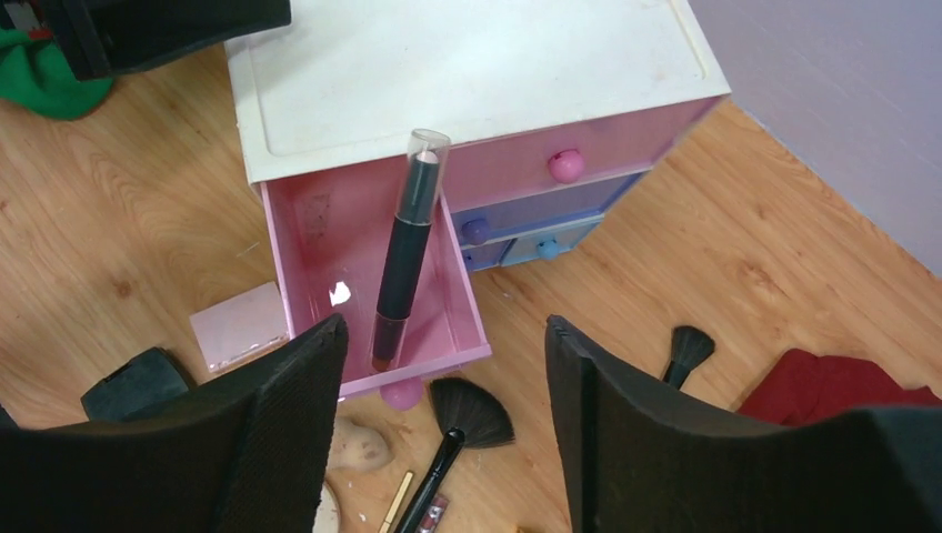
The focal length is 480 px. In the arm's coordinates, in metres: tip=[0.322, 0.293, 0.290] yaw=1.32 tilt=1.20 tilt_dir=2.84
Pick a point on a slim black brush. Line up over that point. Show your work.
Slim black brush: at (475, 426)
Going straight down, the gripper lands at: (437, 349)
Offset right in the picture ≈ 0.048 m
Offset up in the picture ≈ -0.029 m
Picture right, in the arm's axes = (cos(yaw), sin(yaw)) = (cos(1.32), sin(1.32)) = (0.248, 0.969)
Picture up, in the arm's axes = (-sin(yaw), cos(yaw)) = (-0.969, 0.248)
Move = offset right · picture right + offset up · picture up = 0.048 · (0.248, 0.969) + (-0.029) · (-0.969, 0.248) = (0.040, 0.039) m
New position = tip + move = (0.322, 0.293) + (0.040, 0.039) = (0.362, 0.332) m
Length of the move = √(0.040² + 0.039²) = 0.056 m
Lined up to begin with (within 0.02 m)? 0.056 ≥ 0.02, so no
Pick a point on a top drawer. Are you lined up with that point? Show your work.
Top drawer: at (501, 169)
Going straight down, the gripper lands at: (437, 349)
Offset right in the picture ≈ 0.032 m
Offset up in the picture ≈ 0.096 m
Picture right, in the arm's axes = (cos(yaw), sin(yaw)) = (cos(1.32), sin(1.32)) = (0.248, 0.969)
Picture up, in the arm's axes = (-sin(yaw), cos(yaw)) = (-0.969, 0.248)
Move = offset right · picture right + offset up · picture up = 0.032 · (0.248, 0.969) + 0.096 · (-0.969, 0.248) = (-0.085, 0.055) m
New position = tip + move = (0.322, 0.293) + (-0.085, 0.055) = (0.237, 0.348) m
Length of the move = √((-0.085)² + 0.055²) = 0.101 m
Lined up (within 0.02 m)? 0.101 ≥ 0.02, so no
